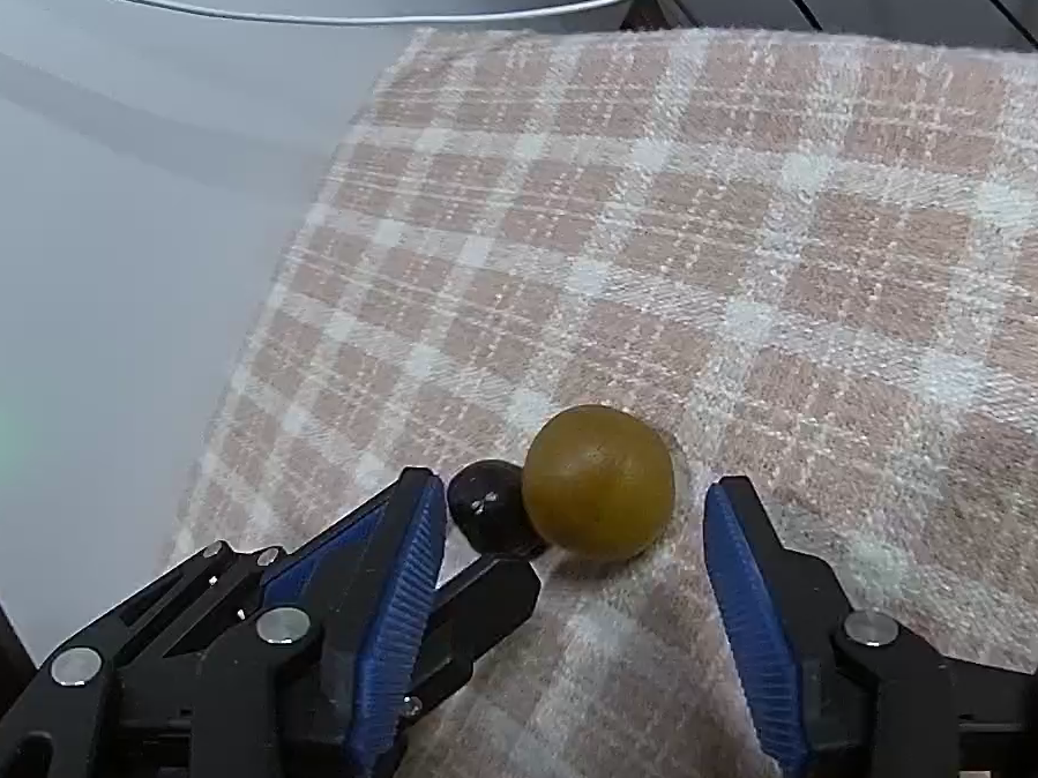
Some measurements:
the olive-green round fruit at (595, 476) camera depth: 0.140 m
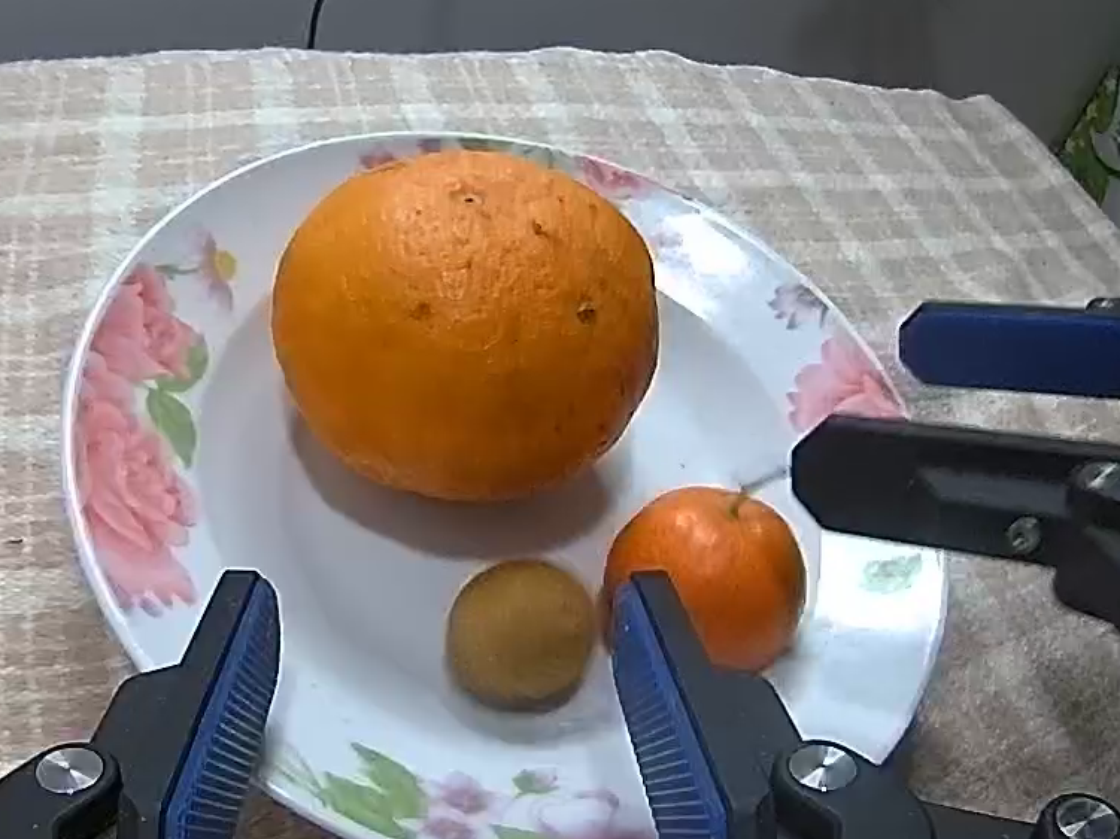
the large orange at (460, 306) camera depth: 0.152 m
